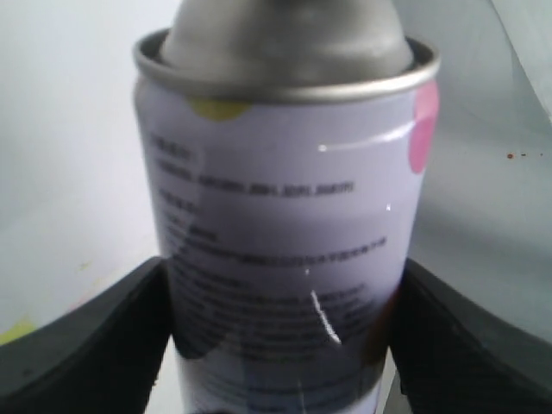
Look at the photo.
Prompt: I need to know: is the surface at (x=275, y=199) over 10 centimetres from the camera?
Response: no

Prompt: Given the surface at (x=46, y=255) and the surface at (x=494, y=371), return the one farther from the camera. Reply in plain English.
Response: Looking at the surface at (x=46, y=255) and the surface at (x=494, y=371), the one further back is the surface at (x=46, y=255).

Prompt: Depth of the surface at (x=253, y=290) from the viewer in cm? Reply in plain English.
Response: The distance between the lens and the surface at (x=253, y=290) is 8 centimetres.

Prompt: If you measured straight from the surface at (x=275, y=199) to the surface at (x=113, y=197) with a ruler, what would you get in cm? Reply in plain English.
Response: The estimated distance from the surface at (x=113, y=197) to the surface at (x=275, y=199) is 13 centimetres.

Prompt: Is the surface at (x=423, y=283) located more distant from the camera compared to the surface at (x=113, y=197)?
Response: no

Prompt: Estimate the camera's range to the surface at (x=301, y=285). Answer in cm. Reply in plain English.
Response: The distance from the camera to the surface at (x=301, y=285) is 8 centimetres.

